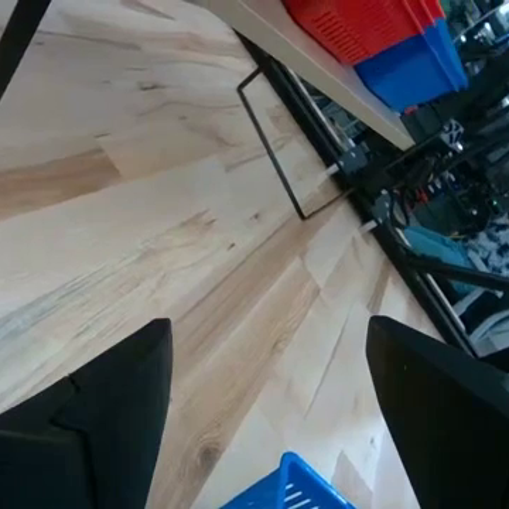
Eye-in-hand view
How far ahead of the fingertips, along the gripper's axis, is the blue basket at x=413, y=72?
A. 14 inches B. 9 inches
A

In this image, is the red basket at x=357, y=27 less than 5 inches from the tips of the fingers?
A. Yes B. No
B

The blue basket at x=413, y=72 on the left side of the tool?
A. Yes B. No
B

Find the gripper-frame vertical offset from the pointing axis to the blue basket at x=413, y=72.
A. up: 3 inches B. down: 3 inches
A

